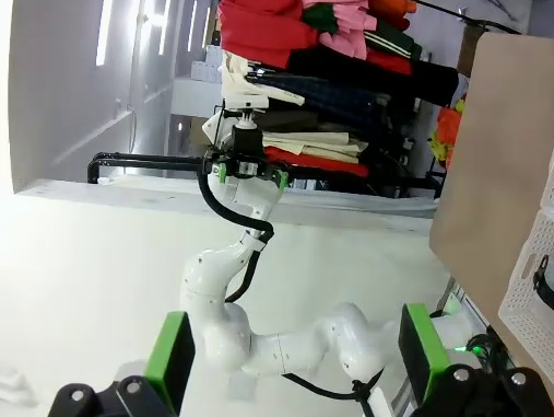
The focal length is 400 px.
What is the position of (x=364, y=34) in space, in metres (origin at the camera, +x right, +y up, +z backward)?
(0.383, 0.772, -1.615)

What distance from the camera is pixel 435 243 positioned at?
3.248ft

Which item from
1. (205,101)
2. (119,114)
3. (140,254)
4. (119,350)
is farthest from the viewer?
(205,101)

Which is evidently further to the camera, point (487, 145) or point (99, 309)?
point (99, 309)

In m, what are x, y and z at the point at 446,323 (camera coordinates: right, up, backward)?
(0.469, -0.322, -1.004)

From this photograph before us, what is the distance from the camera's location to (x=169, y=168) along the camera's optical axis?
2.086 m

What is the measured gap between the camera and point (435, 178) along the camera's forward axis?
95.91 inches

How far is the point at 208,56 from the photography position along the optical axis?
6292 mm

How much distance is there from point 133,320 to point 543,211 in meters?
2.047

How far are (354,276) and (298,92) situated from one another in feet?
3.360

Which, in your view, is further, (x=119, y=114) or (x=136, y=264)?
(x=119, y=114)

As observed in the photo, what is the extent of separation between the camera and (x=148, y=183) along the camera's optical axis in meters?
2.208

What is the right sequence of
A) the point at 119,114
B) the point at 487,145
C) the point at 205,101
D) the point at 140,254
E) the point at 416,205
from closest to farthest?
the point at 487,145 < the point at 140,254 < the point at 416,205 < the point at 119,114 < the point at 205,101

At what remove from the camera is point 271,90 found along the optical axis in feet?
5.688

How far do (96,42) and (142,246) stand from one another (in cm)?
170.5

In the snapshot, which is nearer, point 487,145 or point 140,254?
point 487,145

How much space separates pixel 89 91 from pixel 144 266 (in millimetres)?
1549

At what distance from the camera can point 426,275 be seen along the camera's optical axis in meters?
2.160

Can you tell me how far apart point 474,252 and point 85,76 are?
272.0cm

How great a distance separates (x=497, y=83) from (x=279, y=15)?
111.2 cm

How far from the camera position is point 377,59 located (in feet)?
5.556

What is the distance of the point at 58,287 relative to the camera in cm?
195.5

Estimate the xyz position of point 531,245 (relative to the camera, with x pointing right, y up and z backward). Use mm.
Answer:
(422, -63, -562)
